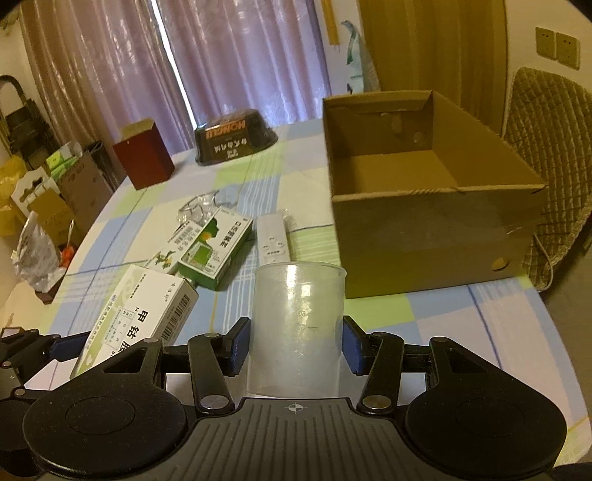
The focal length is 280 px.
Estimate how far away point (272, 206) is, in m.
0.442
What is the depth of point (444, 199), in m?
0.192
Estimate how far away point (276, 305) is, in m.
0.121
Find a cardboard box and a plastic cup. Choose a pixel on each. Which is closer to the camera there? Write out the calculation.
Cardboard box: pixel (434, 202), depth ~ 19.5 cm
Plastic cup: pixel (295, 351), depth ~ 11.1 cm
Depths: 11.1 < 19.5
Answer: plastic cup
